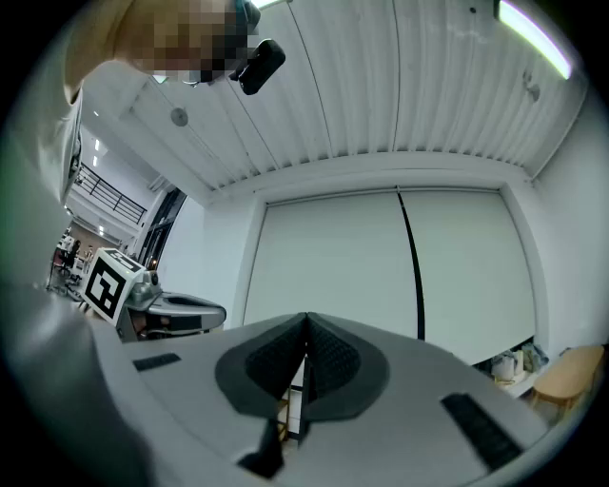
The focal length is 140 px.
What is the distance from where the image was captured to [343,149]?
4.986 ft

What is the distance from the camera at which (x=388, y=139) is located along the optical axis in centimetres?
128.0

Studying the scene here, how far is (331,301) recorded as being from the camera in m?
1.273

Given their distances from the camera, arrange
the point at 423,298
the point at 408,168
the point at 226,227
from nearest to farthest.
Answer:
the point at 423,298 → the point at 408,168 → the point at 226,227

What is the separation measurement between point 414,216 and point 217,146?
8.295ft

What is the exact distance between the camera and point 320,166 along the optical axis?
5.453ft

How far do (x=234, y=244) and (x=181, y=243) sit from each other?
152.0 centimetres

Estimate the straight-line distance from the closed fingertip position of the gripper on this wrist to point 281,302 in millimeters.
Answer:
1433

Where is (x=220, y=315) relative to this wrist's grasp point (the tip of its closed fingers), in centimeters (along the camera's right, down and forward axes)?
(-11.2, 4.7, 6.0)

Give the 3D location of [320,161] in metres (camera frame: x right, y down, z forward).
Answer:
(0.165, -1.026, 1.666)

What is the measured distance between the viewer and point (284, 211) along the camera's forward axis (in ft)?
6.188

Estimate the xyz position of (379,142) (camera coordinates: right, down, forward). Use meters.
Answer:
(0.825, -1.150, 1.347)

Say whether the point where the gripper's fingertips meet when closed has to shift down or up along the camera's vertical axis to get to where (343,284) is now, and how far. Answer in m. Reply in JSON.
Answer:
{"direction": "down", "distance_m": 0.347}

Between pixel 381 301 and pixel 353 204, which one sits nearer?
pixel 381 301

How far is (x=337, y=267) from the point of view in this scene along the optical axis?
4.549ft

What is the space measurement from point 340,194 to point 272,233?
983mm

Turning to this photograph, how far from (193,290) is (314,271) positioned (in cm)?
166.1

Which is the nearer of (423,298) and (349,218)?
(423,298)

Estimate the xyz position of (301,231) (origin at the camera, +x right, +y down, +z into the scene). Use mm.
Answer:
(-69, -129, 1679)

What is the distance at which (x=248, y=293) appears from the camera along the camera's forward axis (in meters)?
1.544

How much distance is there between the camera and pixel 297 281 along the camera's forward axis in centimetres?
144.8

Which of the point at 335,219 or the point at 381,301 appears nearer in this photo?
the point at 381,301

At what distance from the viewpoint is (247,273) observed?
62.47 inches

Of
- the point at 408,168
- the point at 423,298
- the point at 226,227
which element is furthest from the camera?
the point at 226,227

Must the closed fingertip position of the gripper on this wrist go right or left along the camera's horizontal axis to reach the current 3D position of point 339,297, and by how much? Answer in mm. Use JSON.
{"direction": "right", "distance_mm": 305}

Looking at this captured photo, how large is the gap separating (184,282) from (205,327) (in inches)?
93.88

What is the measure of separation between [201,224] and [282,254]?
1663 mm
